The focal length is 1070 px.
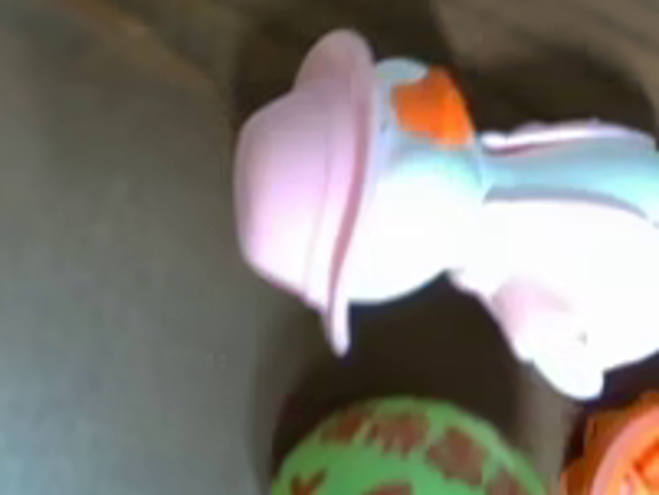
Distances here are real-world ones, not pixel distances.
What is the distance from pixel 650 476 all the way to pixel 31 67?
6.85 inches

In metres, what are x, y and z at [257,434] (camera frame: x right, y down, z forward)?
(-0.019, 0.045, 0.267)

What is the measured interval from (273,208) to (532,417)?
0.096 meters

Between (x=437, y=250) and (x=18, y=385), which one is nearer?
(x=437, y=250)

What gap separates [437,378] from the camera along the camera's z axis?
27.5 centimetres

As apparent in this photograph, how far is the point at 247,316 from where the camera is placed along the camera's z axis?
0.265 m

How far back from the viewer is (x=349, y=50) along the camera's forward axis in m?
0.226

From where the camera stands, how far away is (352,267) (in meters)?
0.222

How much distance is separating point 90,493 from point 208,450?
0.030 metres

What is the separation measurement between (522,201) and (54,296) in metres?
0.112

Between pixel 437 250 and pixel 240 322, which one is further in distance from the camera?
pixel 240 322

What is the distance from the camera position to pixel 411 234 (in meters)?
0.223

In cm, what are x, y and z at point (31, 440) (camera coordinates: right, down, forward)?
(-7.3, 4.7, 25.6)

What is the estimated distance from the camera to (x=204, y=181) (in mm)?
261

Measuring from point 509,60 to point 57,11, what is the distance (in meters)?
0.114

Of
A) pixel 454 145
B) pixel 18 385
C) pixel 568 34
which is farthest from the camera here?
pixel 568 34

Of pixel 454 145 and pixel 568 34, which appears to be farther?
pixel 568 34

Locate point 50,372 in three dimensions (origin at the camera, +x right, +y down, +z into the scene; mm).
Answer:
(-68, 30, 256)

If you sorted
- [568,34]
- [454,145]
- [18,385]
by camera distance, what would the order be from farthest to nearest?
[568,34] → [18,385] → [454,145]

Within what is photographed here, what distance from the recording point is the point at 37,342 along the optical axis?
0.255m

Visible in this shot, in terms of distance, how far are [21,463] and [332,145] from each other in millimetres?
111

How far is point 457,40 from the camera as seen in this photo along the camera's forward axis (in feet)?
0.893

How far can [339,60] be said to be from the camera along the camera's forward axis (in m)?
0.227
